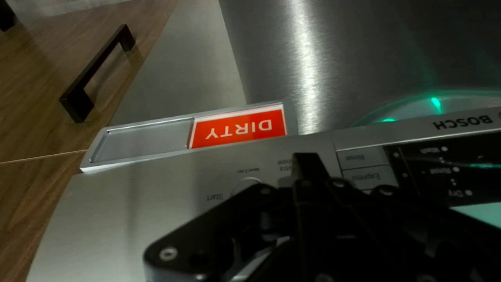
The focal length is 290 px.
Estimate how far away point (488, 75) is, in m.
0.242
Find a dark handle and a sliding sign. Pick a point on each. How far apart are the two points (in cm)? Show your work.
Dark handle: at (75, 101), depth ≈ 32.6 cm
Sliding sign: at (255, 123), depth ≈ 23.6 cm
Difference across the image ≈ 20.5 cm
Depth difference = 32.6 − 23.6 = 9.0 cm
Straight-line distance = √(difference across the image² + depth difference²) = √(20.5² + 9.0²) = 22.4 cm
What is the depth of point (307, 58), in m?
0.317
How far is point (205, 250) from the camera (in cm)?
8.7
